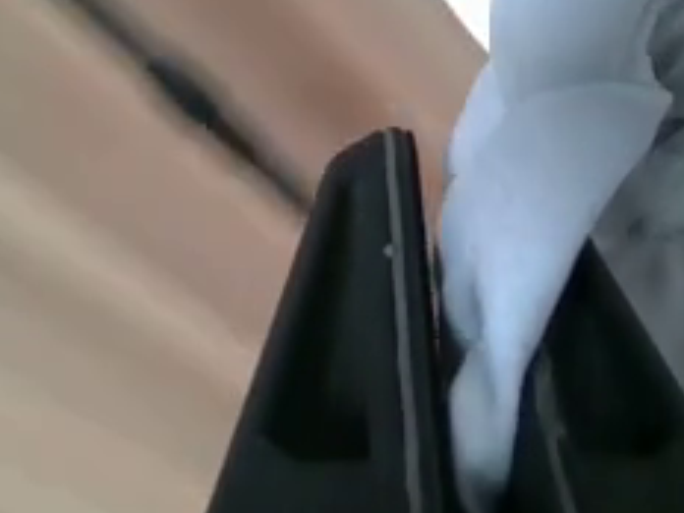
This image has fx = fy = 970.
The surface at (107, 284) is at a depth of 105.4 centimetres.
From the lens, the surface at (66, 482) is about 135.6 centimetres away.
The image puts the surface at (151, 355) at a depth of 116.4 centimetres.
The range from the camera to the surface at (234, 331) is 115.5 centimetres.
The surface at (78, 281) lies at roughly 104.2 centimetres from the camera.
Comparing how far the surface at (101, 166) and the surface at (78, 420) are from the camera, the nearer is the surface at (101, 166).
A string stretched from the surface at (107, 284) to the surface at (78, 420) would measure 27.2 centimetres.
